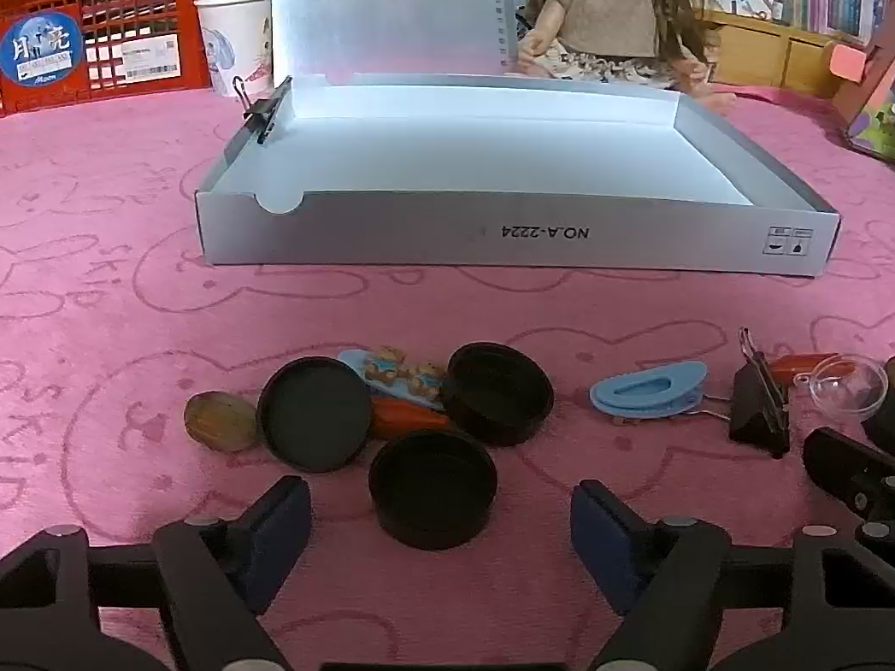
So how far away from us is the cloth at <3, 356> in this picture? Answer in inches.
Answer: 8.4 in
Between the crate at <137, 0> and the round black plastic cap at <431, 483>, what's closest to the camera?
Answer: The round black plastic cap
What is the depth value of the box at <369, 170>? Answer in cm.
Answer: 35.6 cm
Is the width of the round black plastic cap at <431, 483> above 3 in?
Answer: No
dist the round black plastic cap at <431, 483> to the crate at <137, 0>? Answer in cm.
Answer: 57.7 cm
